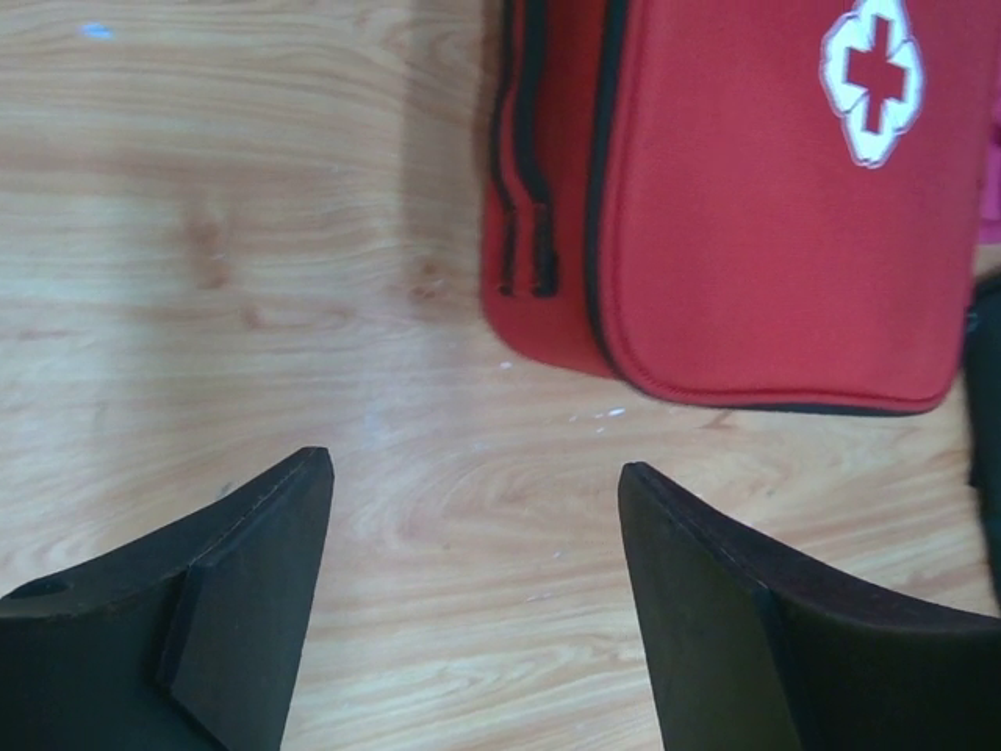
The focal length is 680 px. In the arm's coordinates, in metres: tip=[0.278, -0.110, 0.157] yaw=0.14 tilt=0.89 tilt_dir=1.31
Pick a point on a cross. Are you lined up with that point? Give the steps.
Cross: pixel (875, 74)
Going straight down, the gripper lands at: (321, 400)
Offset right in the picture ≈ 0.180 m
Offset up in the picture ≈ 0.128 m
Picture right, in the arm's axes = (cos(yaw), sin(yaw)) = (cos(0.14), sin(0.14)) = (0.990, 0.140)
Picture up, in the arm's axes = (-sin(yaw), cos(yaw)) = (-0.140, 0.990)
Move = offset right × picture right + offset up × picture up = 0.180 × (0.990, 0.140) + 0.128 × (-0.140, 0.990) = (0.160, 0.152) m
Target = tip + move = (0.278, -0.110) + (0.160, 0.152) = (0.438, 0.042) m
Distance to move = √(0.160² + 0.152²) = 0.221 m
Lined up (within 0.02 m)? 0.221 ≥ 0.02, so no
